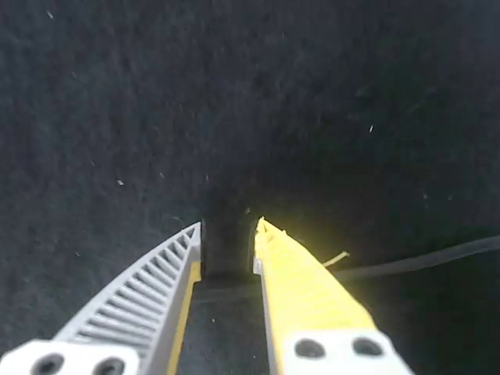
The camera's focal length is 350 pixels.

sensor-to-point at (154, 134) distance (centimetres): 12.5
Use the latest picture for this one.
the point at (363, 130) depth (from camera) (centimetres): 12.4
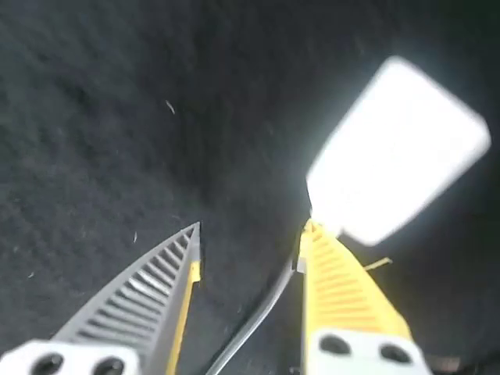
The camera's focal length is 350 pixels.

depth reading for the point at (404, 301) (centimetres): 15.1
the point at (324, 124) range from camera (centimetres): 11.8
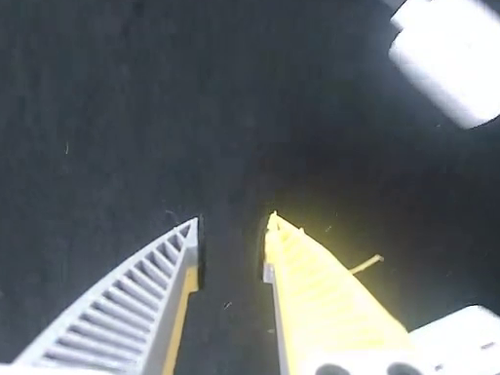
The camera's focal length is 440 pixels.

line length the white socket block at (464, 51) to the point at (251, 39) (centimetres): 8.5
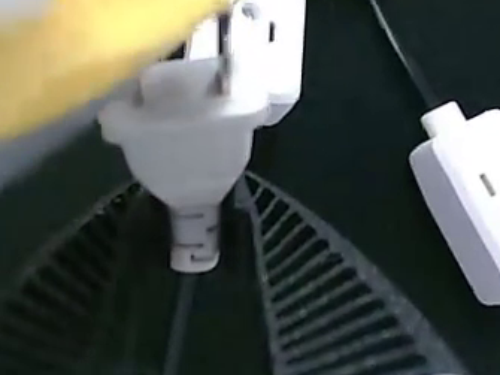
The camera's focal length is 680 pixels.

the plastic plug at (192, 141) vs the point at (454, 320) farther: point at (454, 320)
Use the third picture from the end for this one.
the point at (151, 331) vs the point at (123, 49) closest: point at (151, 331)
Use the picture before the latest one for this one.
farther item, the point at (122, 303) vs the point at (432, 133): point at (432, 133)
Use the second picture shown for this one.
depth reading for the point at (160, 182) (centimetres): 12.6
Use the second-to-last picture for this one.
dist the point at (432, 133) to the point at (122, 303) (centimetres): 14.8
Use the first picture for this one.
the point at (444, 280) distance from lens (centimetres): 13.1
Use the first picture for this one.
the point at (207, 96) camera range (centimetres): 12.3
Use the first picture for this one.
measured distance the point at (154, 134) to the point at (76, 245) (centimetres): 5.1
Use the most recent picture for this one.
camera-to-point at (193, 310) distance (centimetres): 17.2
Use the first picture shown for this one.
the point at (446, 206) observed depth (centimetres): 12.7
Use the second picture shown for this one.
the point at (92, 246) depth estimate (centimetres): 13.7
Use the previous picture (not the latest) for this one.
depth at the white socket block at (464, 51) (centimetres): 17.0
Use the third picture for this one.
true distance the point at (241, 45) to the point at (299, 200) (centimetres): 7.1
